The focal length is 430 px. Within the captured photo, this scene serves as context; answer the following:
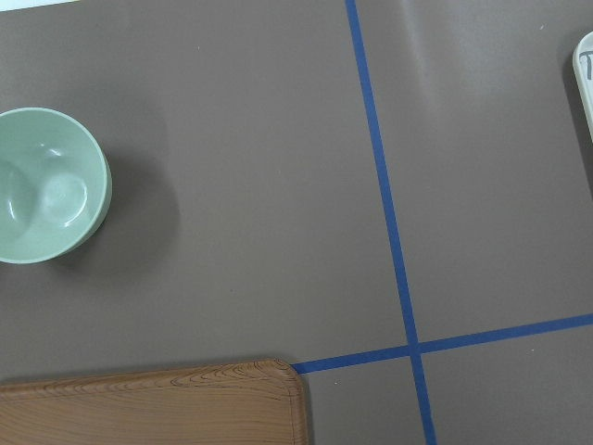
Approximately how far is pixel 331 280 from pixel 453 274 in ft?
0.39

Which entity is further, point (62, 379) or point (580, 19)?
point (580, 19)

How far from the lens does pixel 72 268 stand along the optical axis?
409 millimetres

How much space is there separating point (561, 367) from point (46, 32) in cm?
60.6

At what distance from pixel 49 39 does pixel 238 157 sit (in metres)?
0.23

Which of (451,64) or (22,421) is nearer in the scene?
(22,421)

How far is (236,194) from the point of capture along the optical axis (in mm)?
421

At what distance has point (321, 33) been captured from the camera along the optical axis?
0.44 metres

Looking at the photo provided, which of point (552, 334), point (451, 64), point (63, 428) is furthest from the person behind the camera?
point (451, 64)

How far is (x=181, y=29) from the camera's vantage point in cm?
44.1

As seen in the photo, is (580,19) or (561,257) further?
(580,19)

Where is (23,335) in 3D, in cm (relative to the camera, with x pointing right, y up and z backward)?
(-25.5, -10.3, -40.0)

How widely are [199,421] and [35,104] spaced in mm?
345

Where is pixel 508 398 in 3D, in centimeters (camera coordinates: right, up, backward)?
(19.8, -16.2, -40.3)

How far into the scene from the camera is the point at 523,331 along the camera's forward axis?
0.41 meters

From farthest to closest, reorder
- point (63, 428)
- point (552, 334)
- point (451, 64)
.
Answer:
point (451, 64)
point (552, 334)
point (63, 428)

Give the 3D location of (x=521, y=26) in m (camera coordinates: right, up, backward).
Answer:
(0.234, 0.208, -0.449)

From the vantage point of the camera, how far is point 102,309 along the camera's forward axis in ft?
1.33

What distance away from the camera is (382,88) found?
0.44 m

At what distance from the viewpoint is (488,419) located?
40.0cm

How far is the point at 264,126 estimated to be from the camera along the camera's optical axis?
0.43m

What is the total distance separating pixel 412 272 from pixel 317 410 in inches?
6.18

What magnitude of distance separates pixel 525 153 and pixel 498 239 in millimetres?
93
